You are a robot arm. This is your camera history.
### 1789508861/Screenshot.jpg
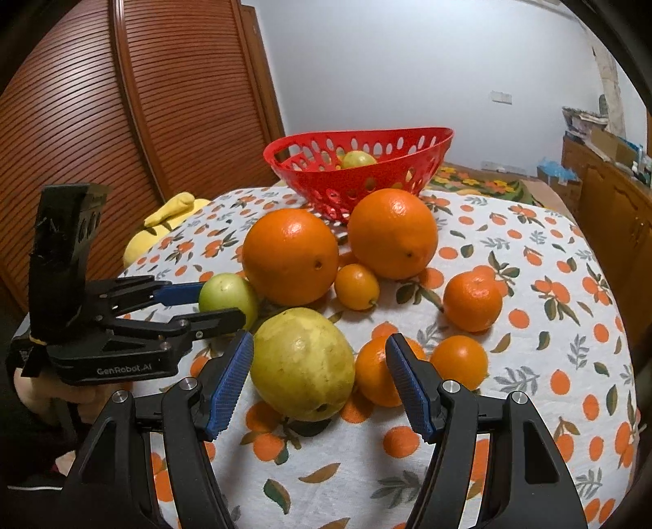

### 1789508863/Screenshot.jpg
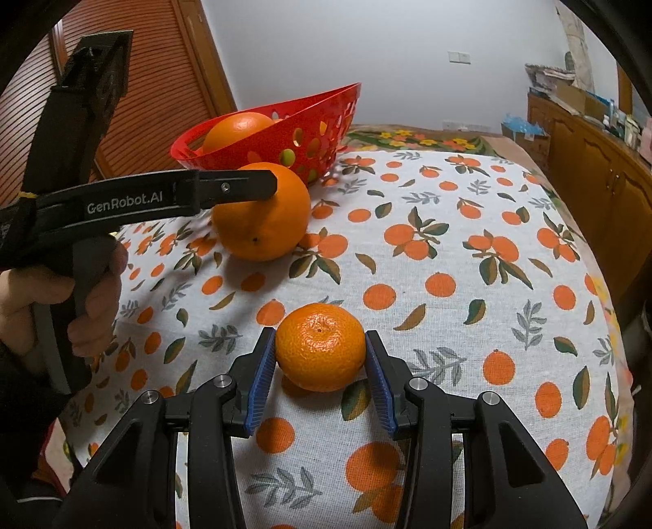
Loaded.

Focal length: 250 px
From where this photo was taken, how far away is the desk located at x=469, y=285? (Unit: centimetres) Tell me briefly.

It's roughly 14.5 cm from the lens.

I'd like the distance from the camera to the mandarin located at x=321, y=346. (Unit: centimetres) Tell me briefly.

Approximately 10.2 cm.

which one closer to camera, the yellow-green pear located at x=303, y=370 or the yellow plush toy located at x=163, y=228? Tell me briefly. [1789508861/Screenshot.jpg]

Pretty sure it's the yellow-green pear.

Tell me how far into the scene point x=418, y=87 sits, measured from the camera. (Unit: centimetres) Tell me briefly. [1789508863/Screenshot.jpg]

I'd estimate 146.3 cm.

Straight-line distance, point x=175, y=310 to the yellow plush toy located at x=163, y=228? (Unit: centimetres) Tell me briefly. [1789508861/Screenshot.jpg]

Roughly 55.3 cm in a straight line.

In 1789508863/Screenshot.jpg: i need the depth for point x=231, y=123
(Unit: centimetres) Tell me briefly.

Roughly 20.9 cm from the viewpoint.

